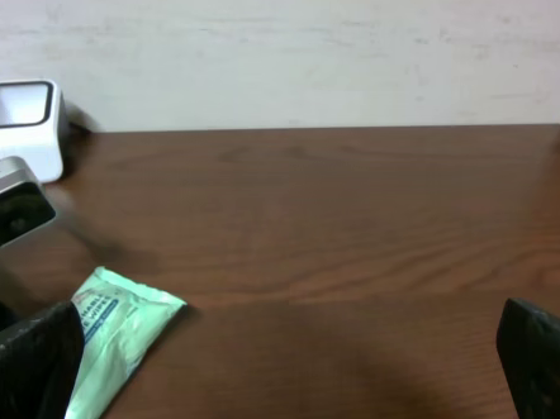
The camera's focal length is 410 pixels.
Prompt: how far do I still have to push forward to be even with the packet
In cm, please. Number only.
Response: 14.4

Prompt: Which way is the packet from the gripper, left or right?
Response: left

